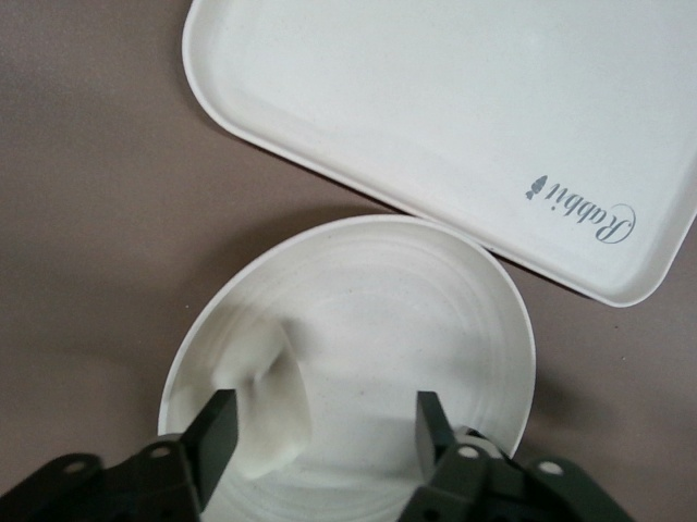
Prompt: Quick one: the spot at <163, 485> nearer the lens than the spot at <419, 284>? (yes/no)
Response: yes

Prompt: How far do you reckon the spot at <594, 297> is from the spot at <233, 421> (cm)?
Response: about 22.0 centimeters

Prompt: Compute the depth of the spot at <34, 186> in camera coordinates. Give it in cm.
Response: about 17.2 centimeters

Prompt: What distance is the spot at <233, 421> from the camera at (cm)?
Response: about 15.4 centimeters

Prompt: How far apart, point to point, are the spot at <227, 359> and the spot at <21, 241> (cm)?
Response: about 9.9 centimeters

